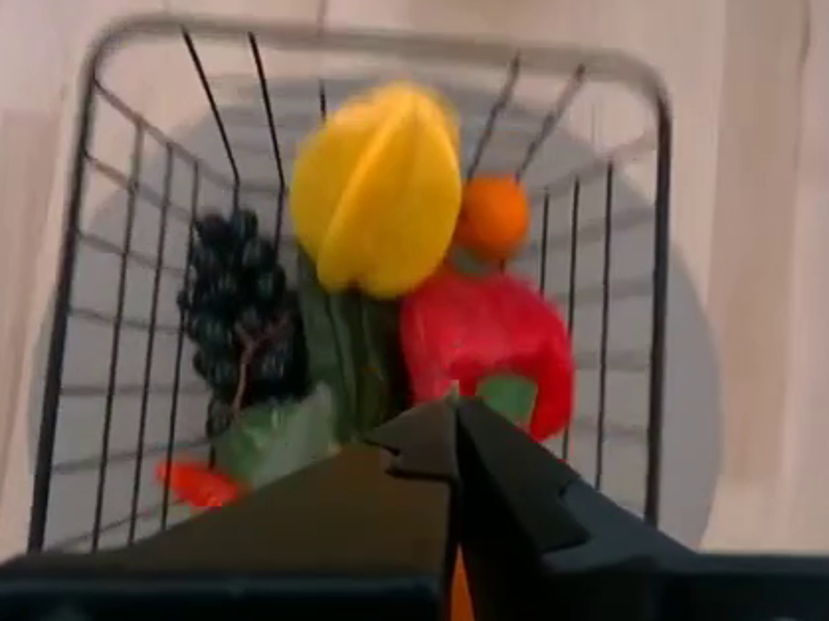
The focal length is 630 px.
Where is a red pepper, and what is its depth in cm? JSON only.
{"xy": [483, 327], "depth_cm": 26.0}
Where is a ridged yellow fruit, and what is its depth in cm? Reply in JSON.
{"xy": [376, 184], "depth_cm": 23.6}
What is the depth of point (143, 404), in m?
0.332
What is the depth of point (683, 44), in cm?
37.4
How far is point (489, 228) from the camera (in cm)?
31.6
